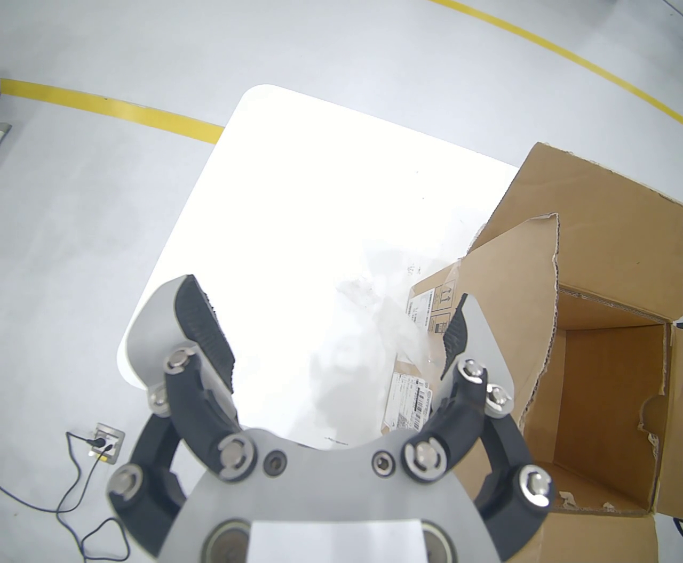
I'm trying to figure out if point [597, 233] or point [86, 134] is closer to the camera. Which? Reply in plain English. I'd say point [597, 233].
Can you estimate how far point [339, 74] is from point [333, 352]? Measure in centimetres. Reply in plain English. Just about 146.7 centimetres.
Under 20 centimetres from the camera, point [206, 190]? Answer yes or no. no
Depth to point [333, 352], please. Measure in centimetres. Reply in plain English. Looks like 40.2 centimetres.
